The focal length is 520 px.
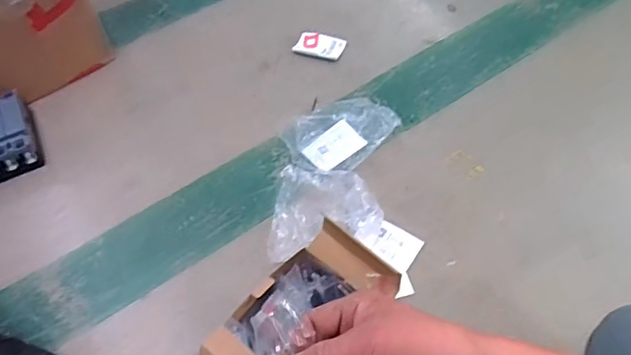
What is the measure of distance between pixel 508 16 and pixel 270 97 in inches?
22.43

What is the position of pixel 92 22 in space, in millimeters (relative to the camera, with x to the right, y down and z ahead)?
(-460, -321, 1073)

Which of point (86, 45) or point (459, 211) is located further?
point (86, 45)

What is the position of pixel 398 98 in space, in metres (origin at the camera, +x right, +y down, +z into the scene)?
(0.166, -0.156, 1.034)

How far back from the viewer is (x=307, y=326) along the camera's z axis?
380mm

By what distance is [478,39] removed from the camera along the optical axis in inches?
43.95

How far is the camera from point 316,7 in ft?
3.86

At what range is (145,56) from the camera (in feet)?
3.75

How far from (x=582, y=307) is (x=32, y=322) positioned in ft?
2.75

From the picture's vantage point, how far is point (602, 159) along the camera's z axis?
90.1cm

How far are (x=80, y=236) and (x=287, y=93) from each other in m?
0.48

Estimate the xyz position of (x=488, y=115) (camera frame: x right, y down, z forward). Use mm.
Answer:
(328, -117, 984)

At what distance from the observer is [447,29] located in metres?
1.14

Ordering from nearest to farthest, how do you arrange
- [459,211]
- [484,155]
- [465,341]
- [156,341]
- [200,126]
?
1. [465,341]
2. [156,341]
3. [459,211]
4. [484,155]
5. [200,126]

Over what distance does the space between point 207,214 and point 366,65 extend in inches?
17.73

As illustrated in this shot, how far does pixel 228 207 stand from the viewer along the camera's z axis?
36.32 inches

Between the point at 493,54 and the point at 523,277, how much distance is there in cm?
49.8

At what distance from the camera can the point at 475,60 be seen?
1076 mm

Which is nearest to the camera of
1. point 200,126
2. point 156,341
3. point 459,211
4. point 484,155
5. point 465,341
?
point 465,341

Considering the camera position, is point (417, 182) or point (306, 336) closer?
point (306, 336)

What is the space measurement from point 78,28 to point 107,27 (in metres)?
0.16

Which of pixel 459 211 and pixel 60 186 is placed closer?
pixel 459 211

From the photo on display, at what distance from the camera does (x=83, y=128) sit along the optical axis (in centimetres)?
104.7
